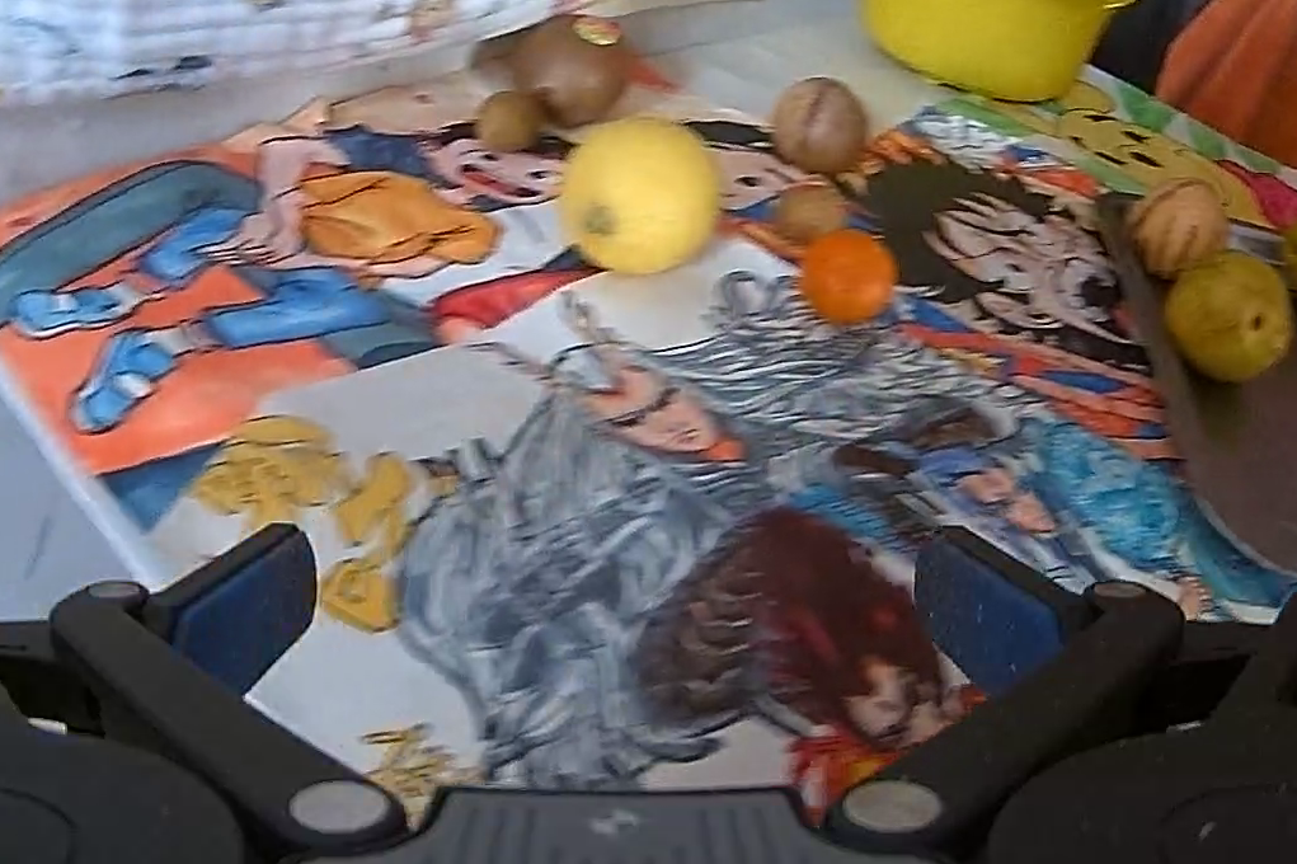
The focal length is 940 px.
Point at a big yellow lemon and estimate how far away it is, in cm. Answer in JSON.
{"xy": [639, 206], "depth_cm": 30.1}
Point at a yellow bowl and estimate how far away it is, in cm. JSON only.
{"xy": [999, 33], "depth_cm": 54.4}
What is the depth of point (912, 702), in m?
0.180
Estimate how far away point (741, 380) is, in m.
0.284
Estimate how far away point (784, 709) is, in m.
0.172
